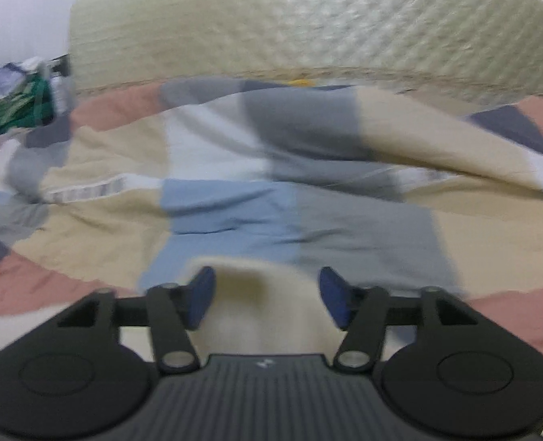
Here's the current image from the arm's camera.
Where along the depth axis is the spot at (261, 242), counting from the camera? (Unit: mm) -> about 326 mm
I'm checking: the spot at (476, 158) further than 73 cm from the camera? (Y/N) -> N
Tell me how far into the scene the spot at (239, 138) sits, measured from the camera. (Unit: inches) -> about 17.9 in
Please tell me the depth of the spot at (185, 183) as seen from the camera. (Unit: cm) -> about 39.3 cm
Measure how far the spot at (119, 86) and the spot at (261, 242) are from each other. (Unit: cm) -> about 79.9 cm
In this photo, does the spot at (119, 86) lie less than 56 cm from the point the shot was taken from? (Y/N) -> N
